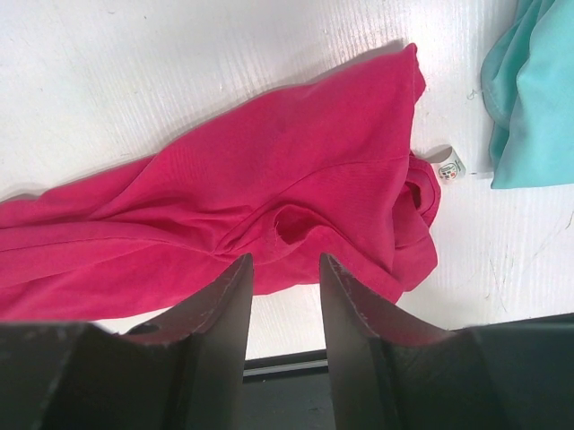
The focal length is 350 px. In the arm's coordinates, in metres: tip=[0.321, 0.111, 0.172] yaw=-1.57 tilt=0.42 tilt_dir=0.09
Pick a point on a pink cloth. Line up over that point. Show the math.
Pink cloth: at (306, 172)
Going straight down, the gripper lands at: (293, 167)
Offset right in the image ≈ 0.009 m
Offset up in the image ≈ -0.005 m
Image right, in the arm's axes = (cos(yaw), sin(yaw)) = (cos(-1.57), sin(-1.57)) = (0.001, -1.000)
Image up, in the arm's axes = (-sin(yaw), cos(yaw)) = (1.000, 0.001)
Move = offset right × image right + offset up × image up = 0.009 × (0.001, -1.000) + (-0.005) × (1.000, 0.001) = (-0.005, -0.009) m
Goal = tip + move = (0.321, 0.111) + (-0.005, -0.009) = (0.316, 0.102) m
Length of the move = √((-0.005)² + (-0.009)²) = 0.010 m
Lined up before moving (within 0.02 m)? 0.010 < 0.02, so yes
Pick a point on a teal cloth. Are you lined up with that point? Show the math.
Teal cloth: at (526, 75)
Going straight down, the gripper lands at: (293, 167)
Offset right in the image ≈ 0.145 m
Offset up in the image ≈ 0.066 m
Image right, in the arm's axes = (cos(yaw), sin(yaw)) = (cos(-1.57), sin(-1.57)) = (0.001, -1.000)
Image up, in the arm's axes = (-sin(yaw), cos(yaw)) = (1.000, 0.001)
Move = offset right × image right + offset up × image up = 0.145 × (0.001, -1.000) + 0.066 × (1.000, 0.001) = (0.066, -0.145) m
Goal = tip + move = (0.321, 0.111) + (0.066, -0.145) = (0.387, -0.034) m
Length of the move = √(0.066² + (-0.145)²) = 0.159 m
Lined up (within 0.02 m)? 0.159 ≥ 0.02, so no
